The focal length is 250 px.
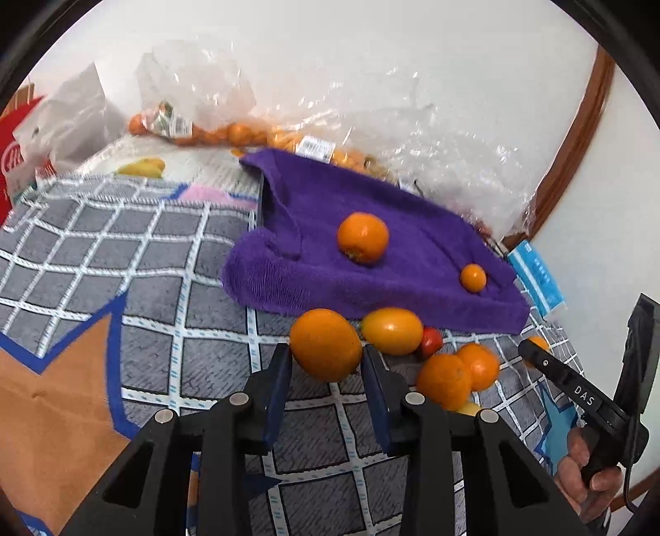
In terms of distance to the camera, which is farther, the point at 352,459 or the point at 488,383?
the point at 488,383

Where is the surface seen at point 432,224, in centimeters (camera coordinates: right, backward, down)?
(16.4, -35.9, -9.6)

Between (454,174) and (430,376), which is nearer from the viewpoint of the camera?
(430,376)

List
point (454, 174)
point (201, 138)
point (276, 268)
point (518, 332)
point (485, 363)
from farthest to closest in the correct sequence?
point (454, 174), point (201, 138), point (518, 332), point (485, 363), point (276, 268)

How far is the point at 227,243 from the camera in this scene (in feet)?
0.58

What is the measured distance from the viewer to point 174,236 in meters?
0.16

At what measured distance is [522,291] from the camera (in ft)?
1.16

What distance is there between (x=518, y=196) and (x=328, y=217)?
509 millimetres

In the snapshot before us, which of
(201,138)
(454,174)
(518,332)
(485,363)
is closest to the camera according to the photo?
(485,363)

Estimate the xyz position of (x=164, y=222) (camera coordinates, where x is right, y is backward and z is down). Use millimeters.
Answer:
(-127, -167, -51)

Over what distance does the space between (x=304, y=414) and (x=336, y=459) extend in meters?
0.03

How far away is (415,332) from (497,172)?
33.6cm

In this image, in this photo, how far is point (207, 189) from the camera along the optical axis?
21.9 cm

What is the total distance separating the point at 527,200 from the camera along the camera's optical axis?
17.25 inches

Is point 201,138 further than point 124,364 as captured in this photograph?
Yes

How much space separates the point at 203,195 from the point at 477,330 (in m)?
0.30

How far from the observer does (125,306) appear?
110 mm

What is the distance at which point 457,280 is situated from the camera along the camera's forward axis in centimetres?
27.7

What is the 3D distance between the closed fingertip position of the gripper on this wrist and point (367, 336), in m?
0.04

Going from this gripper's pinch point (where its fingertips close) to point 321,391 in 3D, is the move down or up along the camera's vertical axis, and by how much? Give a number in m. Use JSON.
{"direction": "down", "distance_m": 0.022}

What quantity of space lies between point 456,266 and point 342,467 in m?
0.28

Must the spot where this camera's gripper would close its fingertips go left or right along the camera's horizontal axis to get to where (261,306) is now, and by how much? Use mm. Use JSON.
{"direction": "left", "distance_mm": 38}

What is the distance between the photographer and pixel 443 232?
360 mm

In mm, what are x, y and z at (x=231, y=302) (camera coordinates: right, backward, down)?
(-57, -146, 9)

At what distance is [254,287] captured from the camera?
140 mm

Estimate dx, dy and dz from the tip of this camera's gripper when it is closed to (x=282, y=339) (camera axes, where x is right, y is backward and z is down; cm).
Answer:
(-2.5, -1.2, -0.4)

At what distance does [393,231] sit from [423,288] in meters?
0.14
